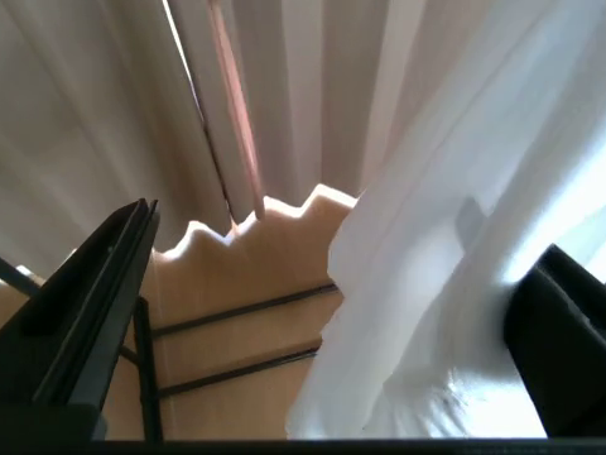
- What's the distance to point column 337, row 101 from the camera position?
- around 103.4 centimeters
- What's the distance to point column 308, row 147 from the camera position?
- around 113.8 centimeters
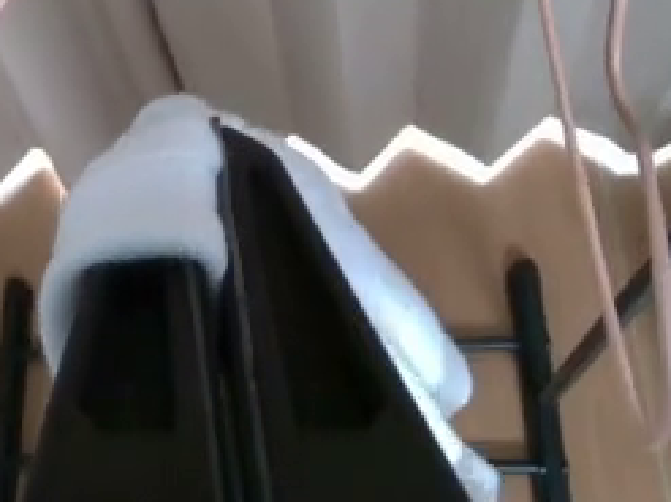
- What's the distance to point column 541, row 278 from the camera position?
- around 134.7 centimeters
- What's the distance to point column 395, row 169 from the camera position?
- around 141.8 centimeters
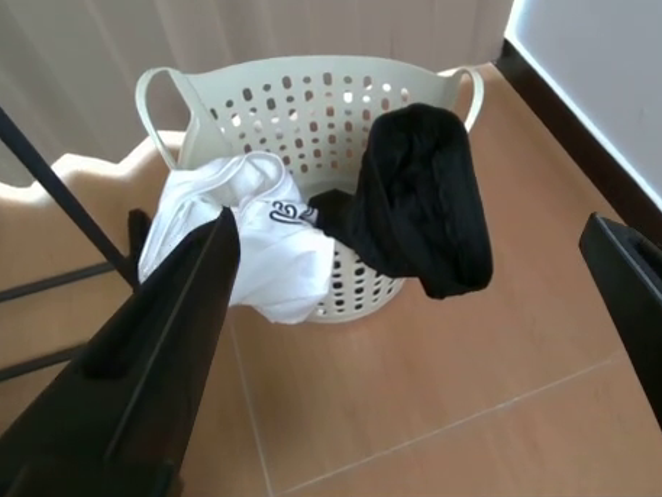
- What's the distance to point column 416, row 219 from the camera position?
- around 52.6 centimeters
- What's the distance to point column 267, row 163 from the camera position?
- around 58.8 centimeters
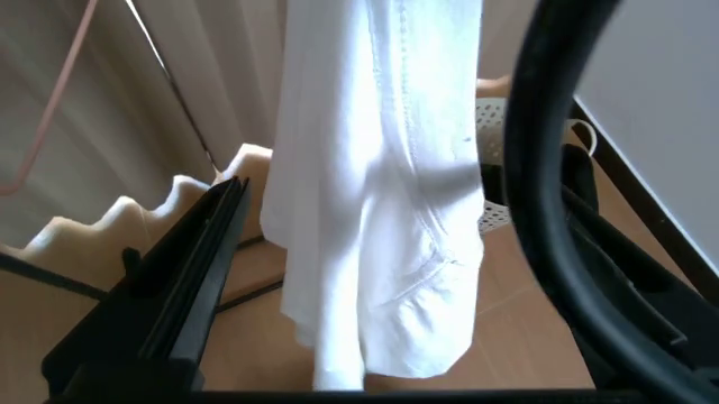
- What's the distance to point column 228, row 245 from the camera position?
- around 18.9 centimeters
- What's the distance to point column 269, row 106 from the camera position?
- around 108.9 centimeters
